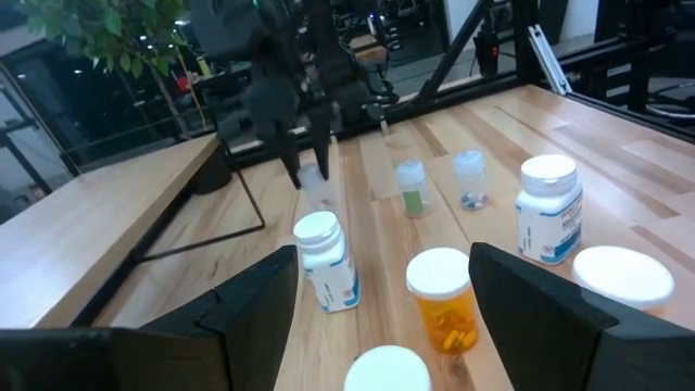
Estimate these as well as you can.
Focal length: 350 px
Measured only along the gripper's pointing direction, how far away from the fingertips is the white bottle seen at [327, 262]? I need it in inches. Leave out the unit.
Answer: 6.3
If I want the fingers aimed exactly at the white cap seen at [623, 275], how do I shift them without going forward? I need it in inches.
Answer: right by 5.3, down by 1.8
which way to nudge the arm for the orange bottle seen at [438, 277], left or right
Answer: right
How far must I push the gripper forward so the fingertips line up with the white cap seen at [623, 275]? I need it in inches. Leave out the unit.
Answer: 2.6
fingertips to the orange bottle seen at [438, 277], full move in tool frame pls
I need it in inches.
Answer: right by 1.8, down by 2.8, forward by 4.0
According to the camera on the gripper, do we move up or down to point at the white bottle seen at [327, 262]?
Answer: down
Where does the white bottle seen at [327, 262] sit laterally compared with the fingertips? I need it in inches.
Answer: left by 1.2
